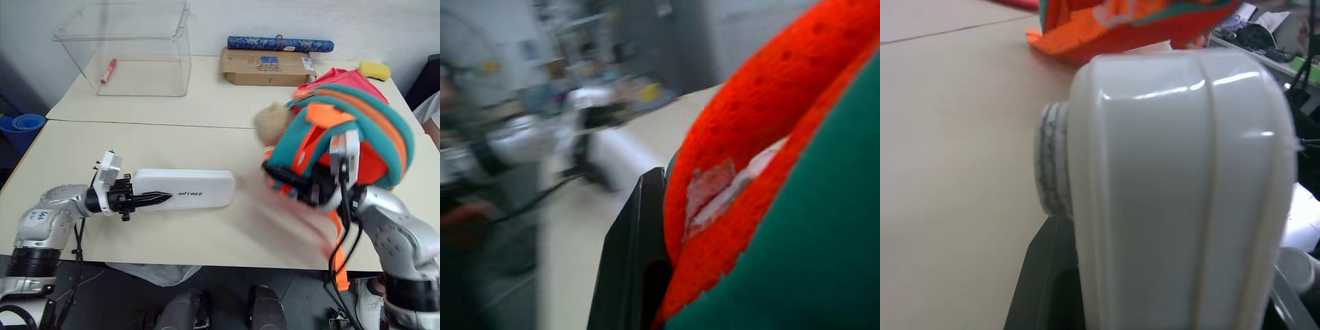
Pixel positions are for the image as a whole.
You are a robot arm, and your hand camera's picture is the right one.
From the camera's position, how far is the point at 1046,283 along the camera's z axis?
0.06m

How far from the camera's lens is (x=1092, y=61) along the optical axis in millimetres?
57

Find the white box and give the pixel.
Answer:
(1176,192)
